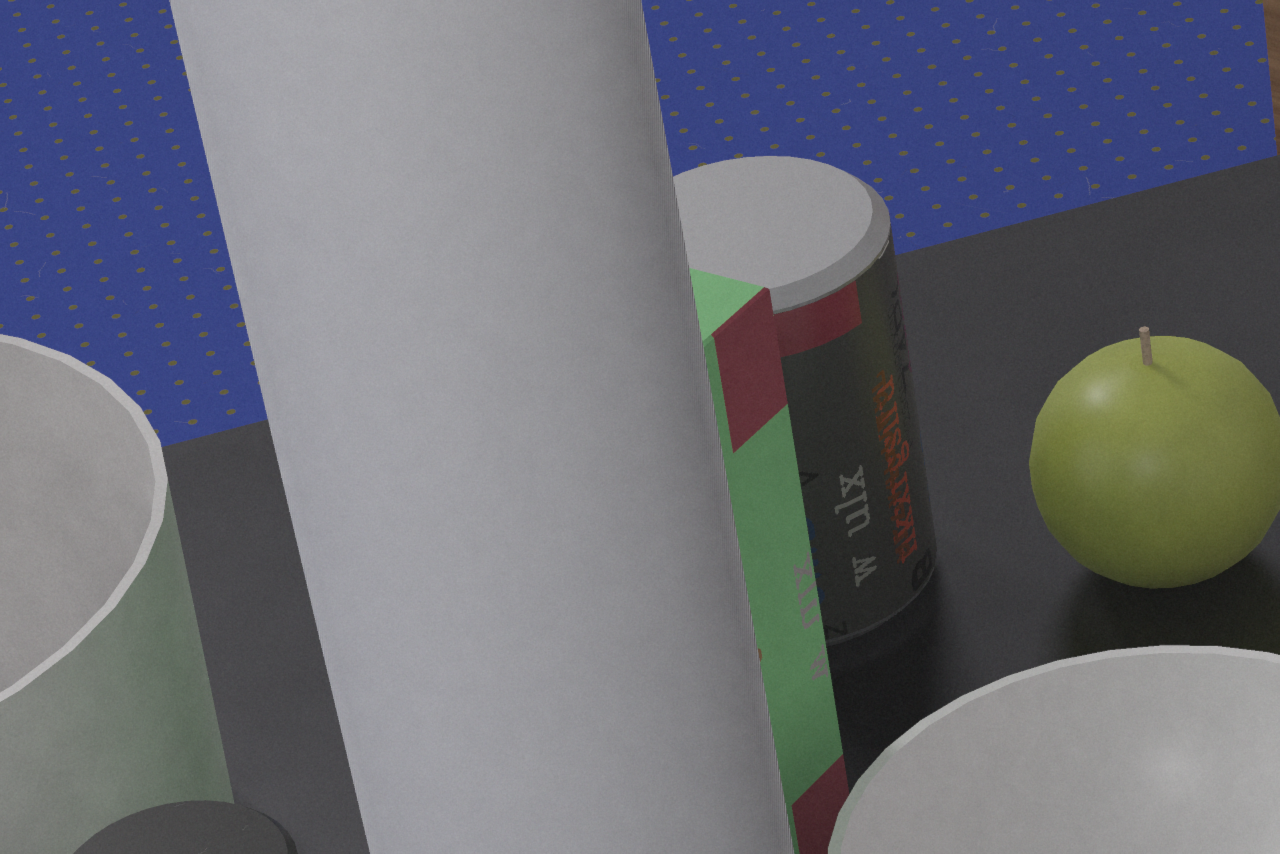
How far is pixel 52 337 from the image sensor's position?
10.924 ft

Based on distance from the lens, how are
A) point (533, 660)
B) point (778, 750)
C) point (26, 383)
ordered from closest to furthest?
point (533, 660)
point (778, 750)
point (26, 383)

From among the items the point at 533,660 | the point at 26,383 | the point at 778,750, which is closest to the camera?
the point at 533,660

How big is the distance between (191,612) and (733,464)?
0.154 meters

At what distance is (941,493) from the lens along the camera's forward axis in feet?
4.606

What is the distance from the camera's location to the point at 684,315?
89.2 centimetres

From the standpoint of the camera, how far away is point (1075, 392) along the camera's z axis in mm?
1333

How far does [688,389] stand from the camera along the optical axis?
0.895 meters

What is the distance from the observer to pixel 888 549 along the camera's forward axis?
1343mm

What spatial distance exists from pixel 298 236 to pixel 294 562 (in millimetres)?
571

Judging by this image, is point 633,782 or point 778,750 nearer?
point 633,782

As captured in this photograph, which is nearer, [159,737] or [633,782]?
[633,782]

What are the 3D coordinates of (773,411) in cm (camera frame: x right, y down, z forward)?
(3.1, -0.4, 120.2)

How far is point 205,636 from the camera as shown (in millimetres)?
1399

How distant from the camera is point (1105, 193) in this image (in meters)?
3.287

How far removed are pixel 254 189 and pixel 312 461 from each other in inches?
2.15

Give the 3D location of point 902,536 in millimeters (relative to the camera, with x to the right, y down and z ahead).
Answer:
(67, 28, 1347)

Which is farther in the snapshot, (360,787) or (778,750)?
(778,750)

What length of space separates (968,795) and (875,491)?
113 millimetres

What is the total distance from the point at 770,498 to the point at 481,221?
14.47 inches

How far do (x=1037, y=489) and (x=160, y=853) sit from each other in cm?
28.9

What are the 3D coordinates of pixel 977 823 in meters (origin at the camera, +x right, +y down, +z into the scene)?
(0.080, 0.094, 1.246)

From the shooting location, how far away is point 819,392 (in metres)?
1.308
